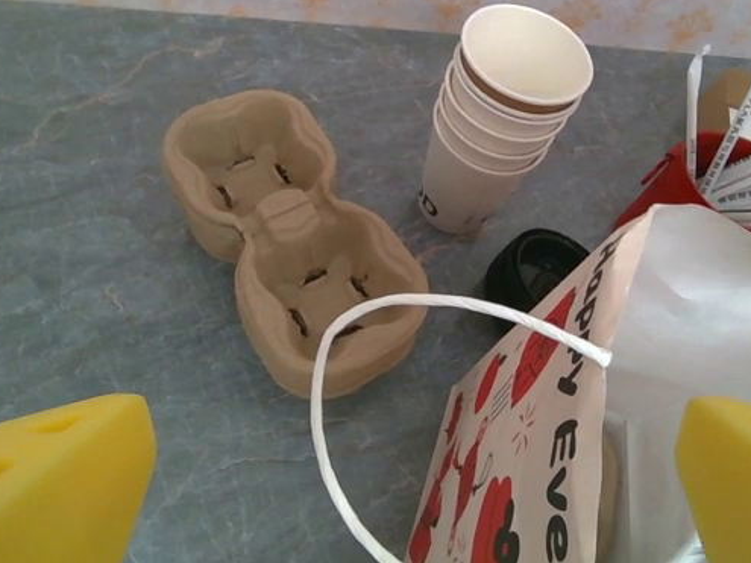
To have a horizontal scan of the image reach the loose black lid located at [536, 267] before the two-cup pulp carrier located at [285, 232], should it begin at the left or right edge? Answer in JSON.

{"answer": "right"}

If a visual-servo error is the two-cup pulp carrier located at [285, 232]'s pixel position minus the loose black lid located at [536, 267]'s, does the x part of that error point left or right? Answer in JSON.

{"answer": "left"}

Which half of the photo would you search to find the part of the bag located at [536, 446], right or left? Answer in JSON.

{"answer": "right"}

